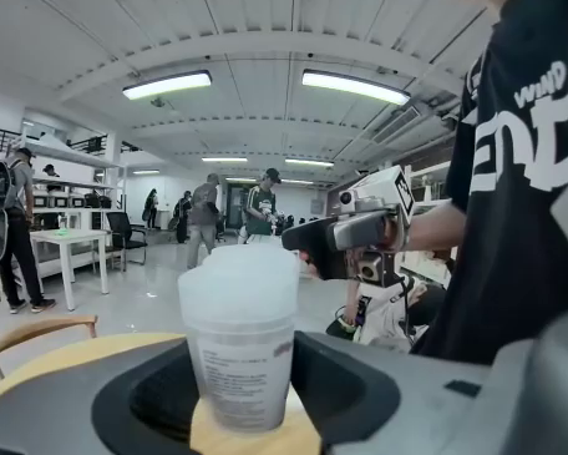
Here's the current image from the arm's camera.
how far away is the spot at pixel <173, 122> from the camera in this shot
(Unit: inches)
About 125.5 in.
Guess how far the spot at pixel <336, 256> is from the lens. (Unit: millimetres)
About 258 mm.
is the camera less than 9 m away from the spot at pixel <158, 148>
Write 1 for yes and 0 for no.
1
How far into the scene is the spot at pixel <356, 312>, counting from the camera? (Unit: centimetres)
About 111.8 cm.
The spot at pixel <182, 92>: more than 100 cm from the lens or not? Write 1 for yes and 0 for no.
1
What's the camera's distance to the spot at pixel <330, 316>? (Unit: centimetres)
About 210.2 cm.
